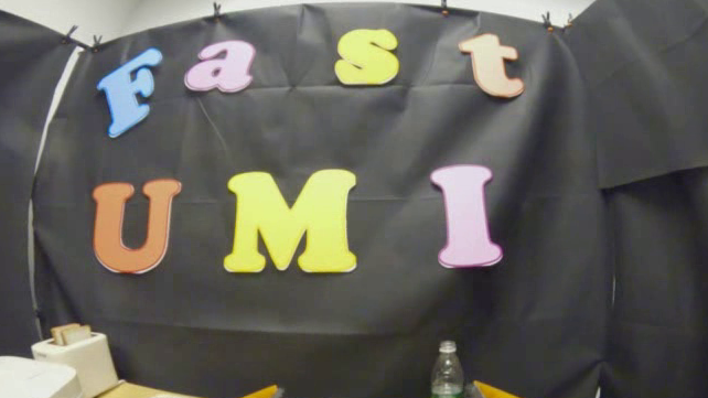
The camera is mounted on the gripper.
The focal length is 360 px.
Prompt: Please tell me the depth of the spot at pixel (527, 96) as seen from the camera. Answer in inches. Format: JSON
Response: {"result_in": 36.7}

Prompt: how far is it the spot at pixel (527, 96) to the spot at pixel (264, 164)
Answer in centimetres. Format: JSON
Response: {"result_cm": 79.8}

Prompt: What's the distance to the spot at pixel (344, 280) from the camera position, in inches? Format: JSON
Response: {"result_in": 33.5}

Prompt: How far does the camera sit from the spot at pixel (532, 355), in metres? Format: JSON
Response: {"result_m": 0.769}

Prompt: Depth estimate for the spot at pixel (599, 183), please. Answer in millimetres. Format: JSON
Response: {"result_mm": 853}

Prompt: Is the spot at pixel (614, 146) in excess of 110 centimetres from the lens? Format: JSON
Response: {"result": false}

